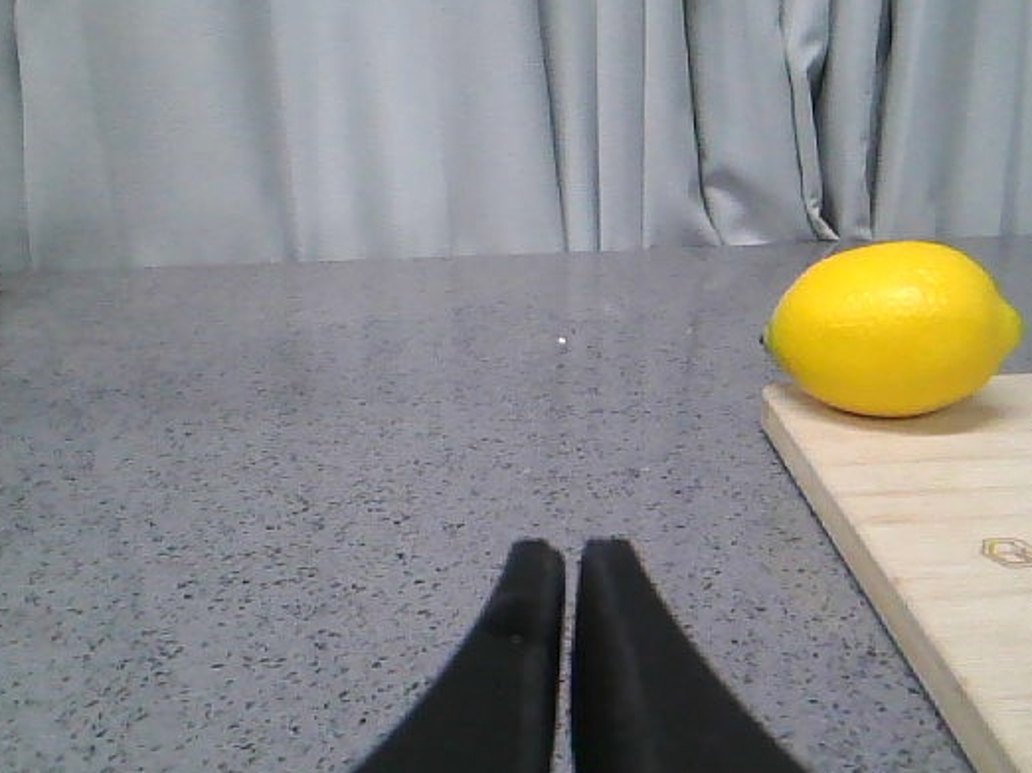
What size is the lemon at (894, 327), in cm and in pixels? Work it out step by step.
Physical size ≈ 7.3 cm
Opposite edges: (821, 401), (965, 257)
Apparent size = √((965 - 821)² + (401 - 257)²) = 204 px
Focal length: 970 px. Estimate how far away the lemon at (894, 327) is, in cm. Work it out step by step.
Distance = focal length · physical size / apparent size = 970 · 7.3 / 204 = 34.7 cm
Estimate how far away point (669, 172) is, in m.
0.70
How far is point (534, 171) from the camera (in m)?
0.70
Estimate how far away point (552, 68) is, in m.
0.69
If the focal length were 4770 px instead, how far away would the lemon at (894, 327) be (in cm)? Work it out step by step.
Distance = focal length · physical size / apparent size = 4770 · 7.3 / 204 = 170.7 cm
